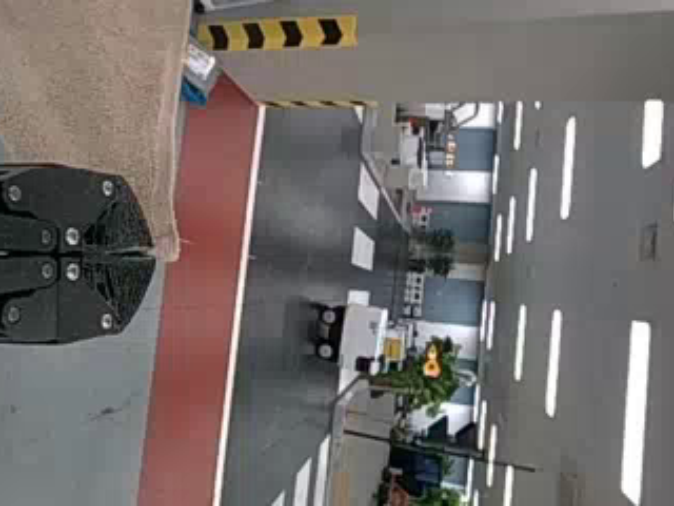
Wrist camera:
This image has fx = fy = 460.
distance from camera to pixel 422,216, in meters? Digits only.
14.981
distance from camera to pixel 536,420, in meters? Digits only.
6.451
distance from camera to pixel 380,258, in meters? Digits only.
9.464
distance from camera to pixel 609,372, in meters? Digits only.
4.004
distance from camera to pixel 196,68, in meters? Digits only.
2.036
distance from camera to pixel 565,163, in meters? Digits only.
6.154
